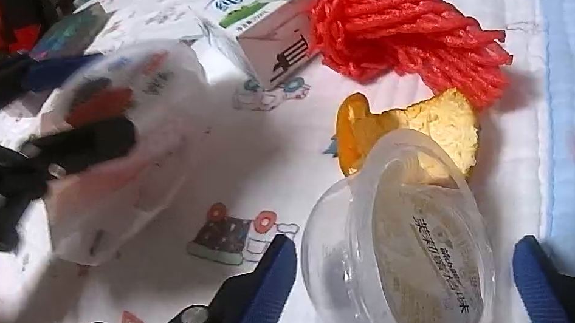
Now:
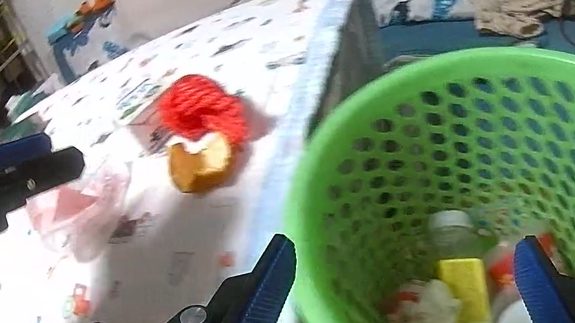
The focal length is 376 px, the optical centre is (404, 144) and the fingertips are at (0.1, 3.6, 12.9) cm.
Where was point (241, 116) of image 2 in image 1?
[490, 62]
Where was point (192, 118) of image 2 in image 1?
[372, 44]
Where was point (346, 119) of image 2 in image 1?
out of view
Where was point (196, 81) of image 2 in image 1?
out of view
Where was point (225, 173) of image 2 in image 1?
[466, 179]
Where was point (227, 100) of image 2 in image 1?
[464, 29]
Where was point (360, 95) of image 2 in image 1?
out of view
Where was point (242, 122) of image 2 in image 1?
[492, 74]
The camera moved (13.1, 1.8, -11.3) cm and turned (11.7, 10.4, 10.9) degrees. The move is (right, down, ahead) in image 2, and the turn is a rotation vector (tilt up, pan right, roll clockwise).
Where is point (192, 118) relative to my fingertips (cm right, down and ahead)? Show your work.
In image 1: (372, 44)
Lens distortion: too large to triangulate
Depth by eye ≈ 28.5 cm
Right of the camera ≈ -18.1 cm
Down from the camera ≈ -2.3 cm
From the fingertips = (right, down, depth) − fingertips = (-18.1, -2.3, 28.5) − (0.1, 3.6, 12.9) = (-18.2, -5.9, 15.6) cm
Between the fingers? no
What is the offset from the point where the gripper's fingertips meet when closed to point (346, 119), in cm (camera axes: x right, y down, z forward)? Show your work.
In image 1: out of view, so can't triangulate
Depth by eye ≈ 25.4 cm
Right of the camera = (x − centre x) × depth ÷ focal length = (346 − 404) × 25.4 ÷ 376 = -3.9 cm
Down from the camera = (y − centre y) × depth ÷ focal length = (119 − 144) × 25.4 ÷ 376 = -1.7 cm
From the fingertips = (right, down, depth) − fingertips = (-3.9, -1.7, 25.4) − (0.1, 3.6, 12.9) = (-4.0, -5.3, 12.5) cm
Between the fingers? no
